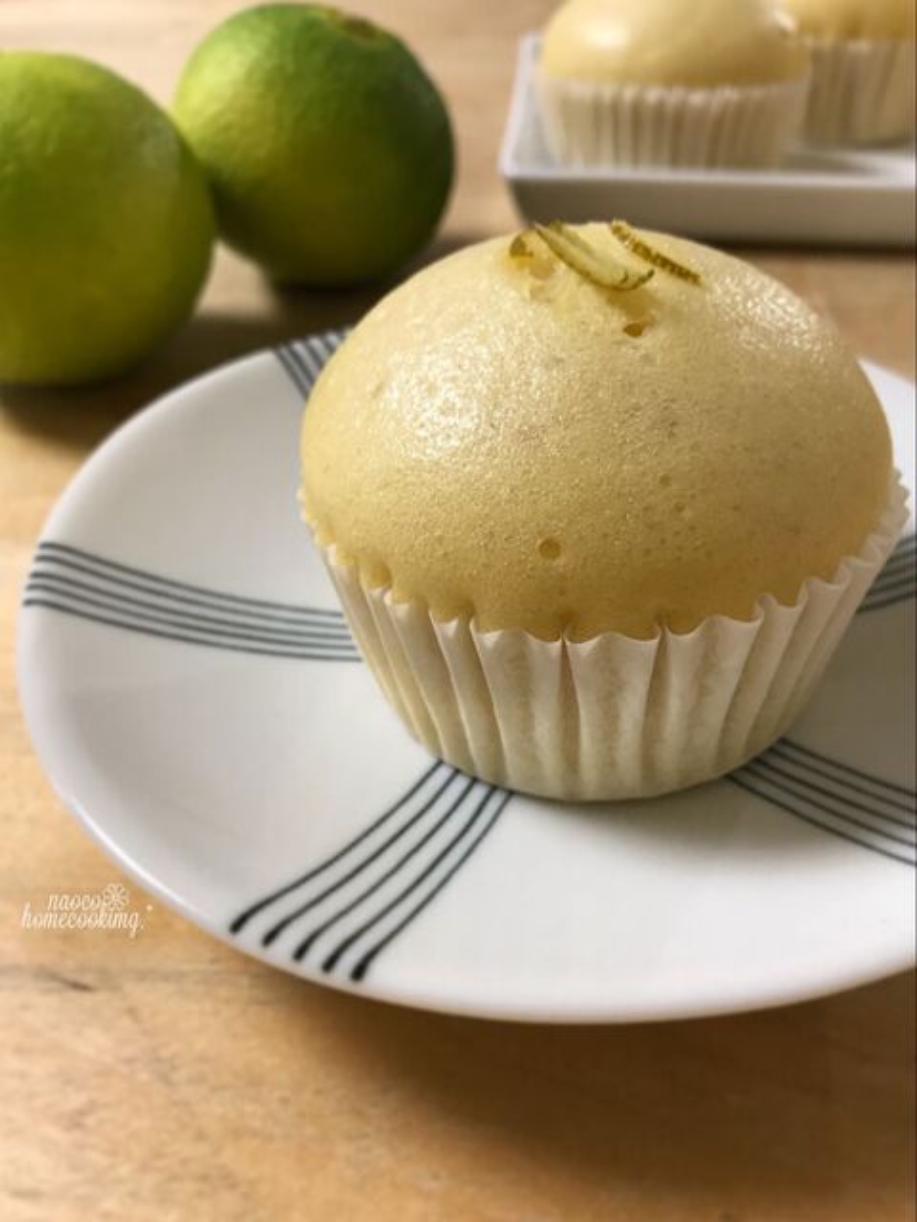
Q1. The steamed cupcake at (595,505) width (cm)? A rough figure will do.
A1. 7 centimetres.

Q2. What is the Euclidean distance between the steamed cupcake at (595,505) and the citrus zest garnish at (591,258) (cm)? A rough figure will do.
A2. 3 centimetres.

